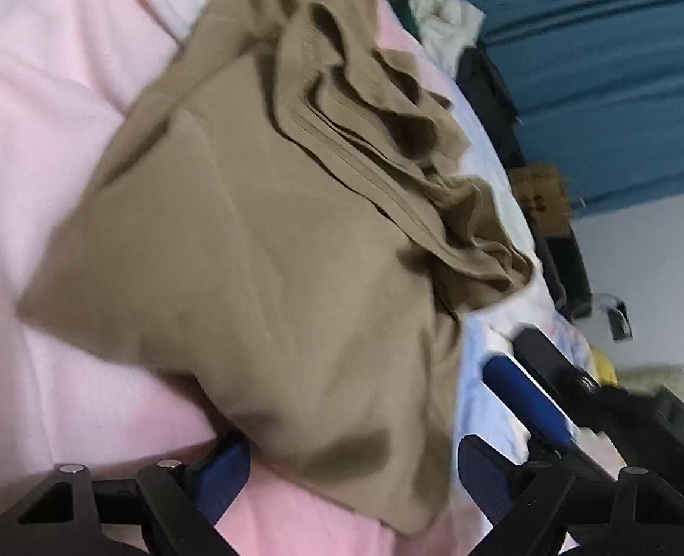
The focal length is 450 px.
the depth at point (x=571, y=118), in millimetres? 1749
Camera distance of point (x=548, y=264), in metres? 1.424
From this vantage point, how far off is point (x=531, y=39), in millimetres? 1506
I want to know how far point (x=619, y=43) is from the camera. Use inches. 55.7
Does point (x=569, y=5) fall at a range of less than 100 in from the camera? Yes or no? Yes
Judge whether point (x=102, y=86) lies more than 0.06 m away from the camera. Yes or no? Yes
